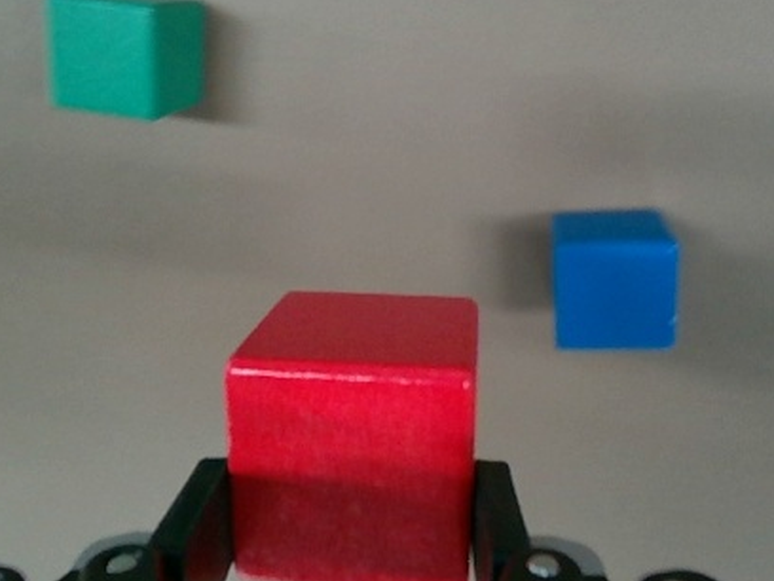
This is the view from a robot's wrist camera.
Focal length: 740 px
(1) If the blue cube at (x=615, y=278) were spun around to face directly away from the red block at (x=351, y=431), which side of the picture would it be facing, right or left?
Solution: Right.
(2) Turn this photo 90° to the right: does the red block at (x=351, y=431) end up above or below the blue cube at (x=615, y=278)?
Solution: Above.
